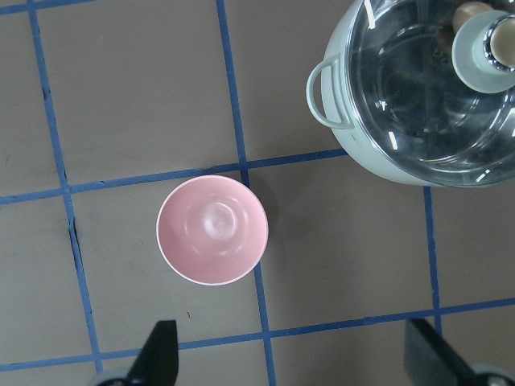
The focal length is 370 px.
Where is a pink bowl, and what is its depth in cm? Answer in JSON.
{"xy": [212, 227], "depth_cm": 49.6}
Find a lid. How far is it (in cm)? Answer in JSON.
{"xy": [462, 126], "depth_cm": 42.6}
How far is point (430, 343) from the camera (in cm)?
12.4
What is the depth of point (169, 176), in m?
0.495
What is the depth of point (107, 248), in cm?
50.5
